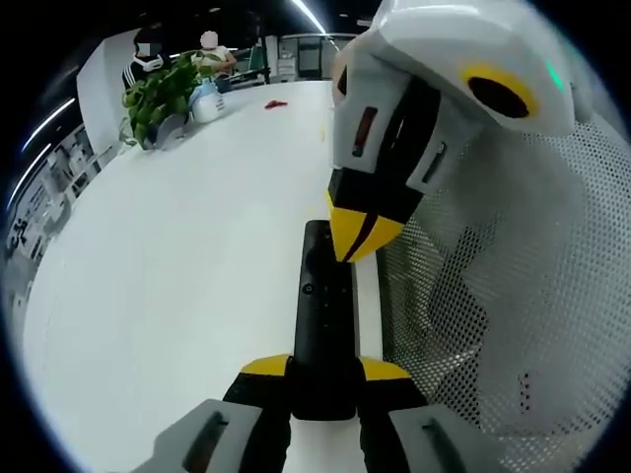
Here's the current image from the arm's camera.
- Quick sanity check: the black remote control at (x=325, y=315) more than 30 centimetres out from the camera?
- No.
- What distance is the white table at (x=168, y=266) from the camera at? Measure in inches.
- 6.8 inches.
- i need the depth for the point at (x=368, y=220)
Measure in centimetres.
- 13.0 centimetres.
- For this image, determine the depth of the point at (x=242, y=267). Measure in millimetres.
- 173 millimetres.
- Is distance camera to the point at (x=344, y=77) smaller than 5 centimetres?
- No.
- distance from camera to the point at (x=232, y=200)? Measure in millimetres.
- 230 millimetres.
